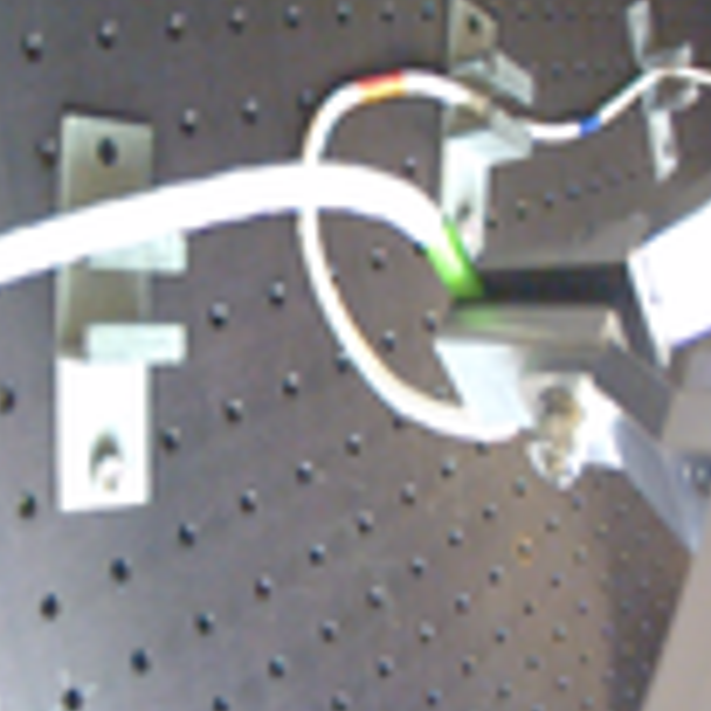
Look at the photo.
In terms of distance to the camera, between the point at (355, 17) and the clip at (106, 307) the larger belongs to the point at (355, 17).
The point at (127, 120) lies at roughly 21.8 cm from the camera.
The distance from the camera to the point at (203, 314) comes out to 23.7 cm.
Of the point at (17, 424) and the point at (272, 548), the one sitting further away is the point at (272, 548).
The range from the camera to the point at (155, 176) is 22.4 cm.
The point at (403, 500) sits 30.2 cm from the camera.
